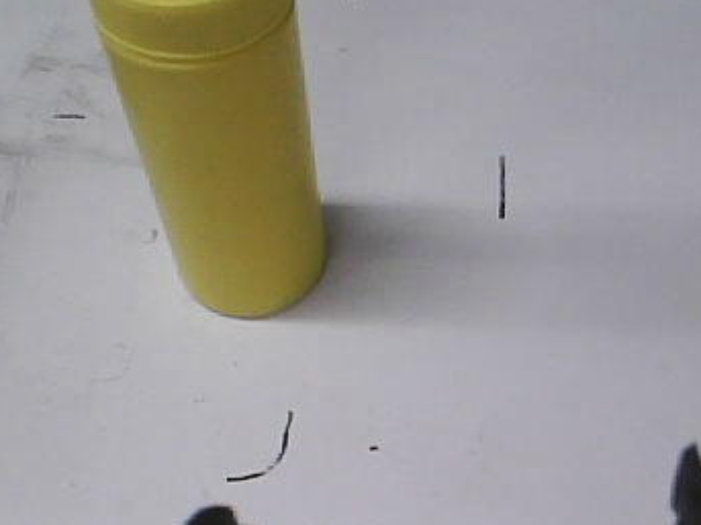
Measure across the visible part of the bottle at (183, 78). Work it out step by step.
True span ≈ 5.8 cm
Opposite edges: (120, 94), (299, 50)
Span in pixels = √((299 − 120)² + (94 − 50)²) = 184 px
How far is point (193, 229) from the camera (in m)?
0.374
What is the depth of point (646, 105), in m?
0.496
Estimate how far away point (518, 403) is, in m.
0.399
